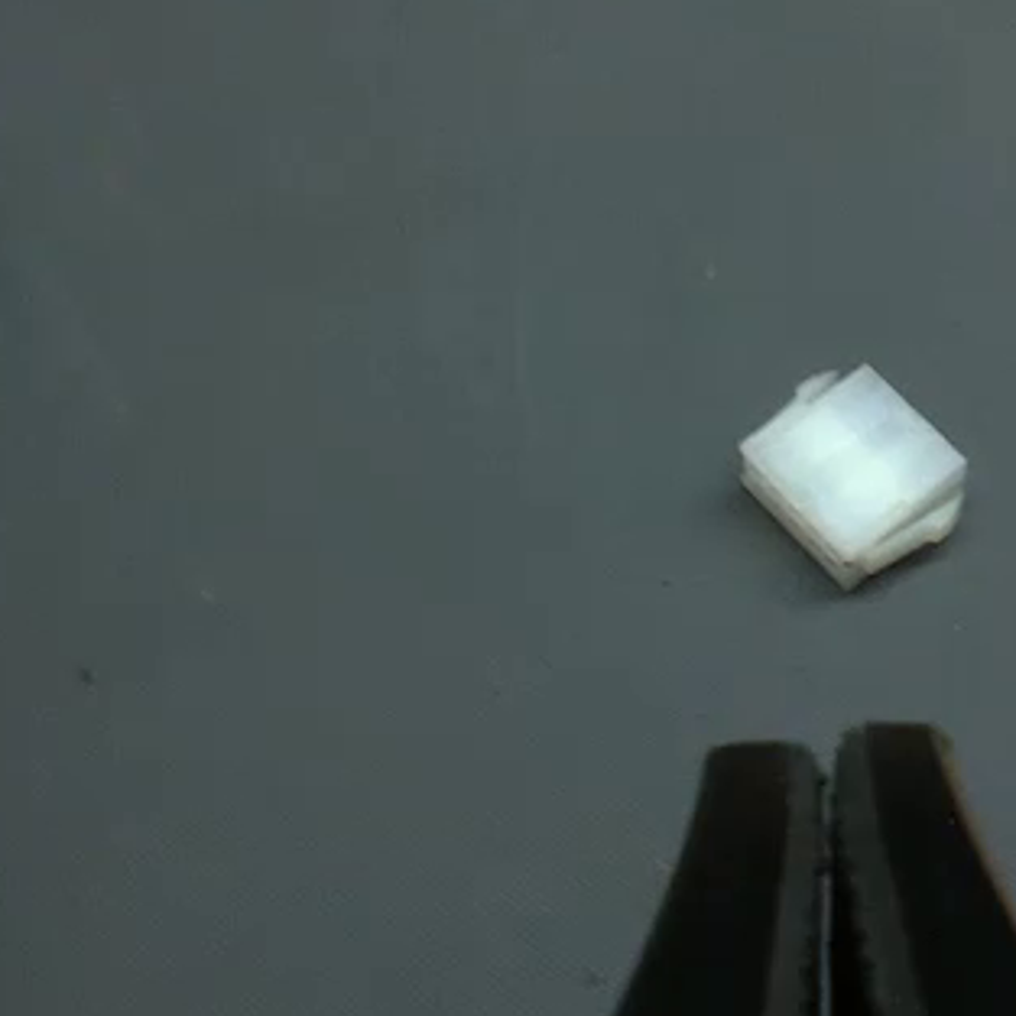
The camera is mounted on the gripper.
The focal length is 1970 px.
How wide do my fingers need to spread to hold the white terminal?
For the white terminal, the width is 1.1 inches.
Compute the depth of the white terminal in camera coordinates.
The range from the camera to the white terminal is 11.1 inches.
